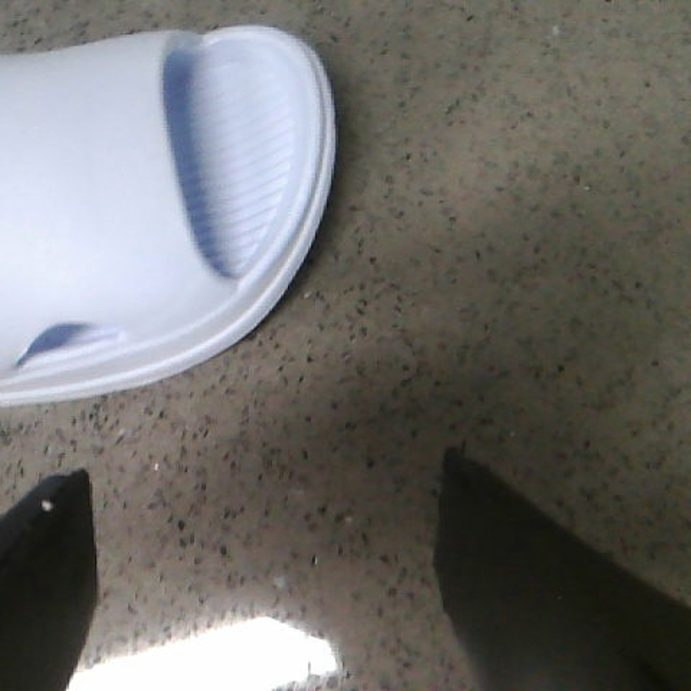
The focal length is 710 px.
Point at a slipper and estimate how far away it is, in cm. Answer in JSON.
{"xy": [62, 223], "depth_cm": 20.0}
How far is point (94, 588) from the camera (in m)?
0.116
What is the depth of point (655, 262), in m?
0.219
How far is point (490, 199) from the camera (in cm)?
23.1
